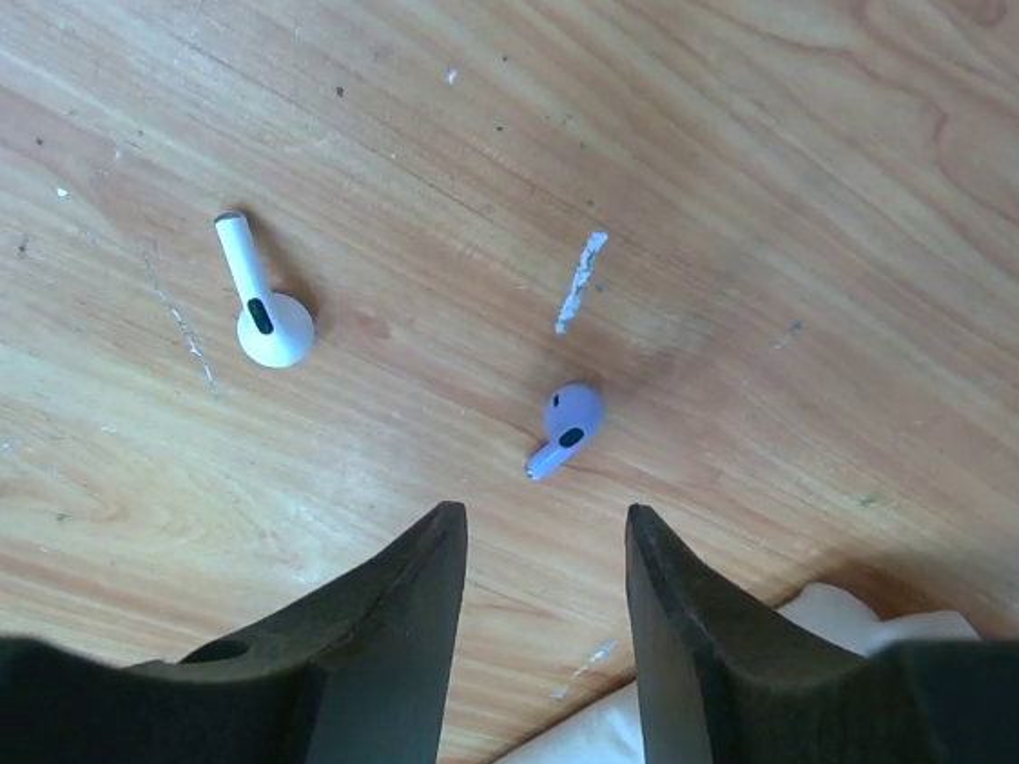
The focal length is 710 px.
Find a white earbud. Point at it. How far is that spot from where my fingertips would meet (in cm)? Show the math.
Where the fingertips would meet: pixel (544, 524), depth ≈ 14.9 cm
White earbud: pixel (276, 327), depth ≈ 14.4 cm
Ahead = object depth − fingertip depth = 14.4 − 14.9 = -0.5 cm
Right of the fingertips ≈ -5.5 cm
Down from the fingertips ≈ -4.1 cm
Straight-line distance = √(ahead² + right² + down²) = √((-0.5)² + (-5.5)² + (-4.1)²) = 6.9 cm
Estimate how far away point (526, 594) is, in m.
0.225
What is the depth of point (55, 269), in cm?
14.8
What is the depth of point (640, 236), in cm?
14.7
